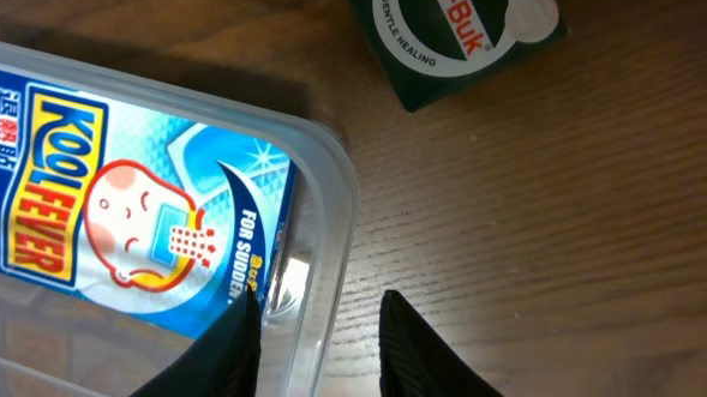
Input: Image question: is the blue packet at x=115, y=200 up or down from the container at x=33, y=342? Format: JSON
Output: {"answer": "up"}
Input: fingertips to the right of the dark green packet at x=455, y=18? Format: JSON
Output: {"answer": false}
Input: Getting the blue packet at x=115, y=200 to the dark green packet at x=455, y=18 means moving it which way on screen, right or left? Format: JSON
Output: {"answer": "right"}
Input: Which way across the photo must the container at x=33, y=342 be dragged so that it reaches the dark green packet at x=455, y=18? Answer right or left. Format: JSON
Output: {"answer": "right"}
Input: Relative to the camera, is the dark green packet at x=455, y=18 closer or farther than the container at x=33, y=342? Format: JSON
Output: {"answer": "closer"}
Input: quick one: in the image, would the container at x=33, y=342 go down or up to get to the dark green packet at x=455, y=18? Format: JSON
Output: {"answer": "up"}
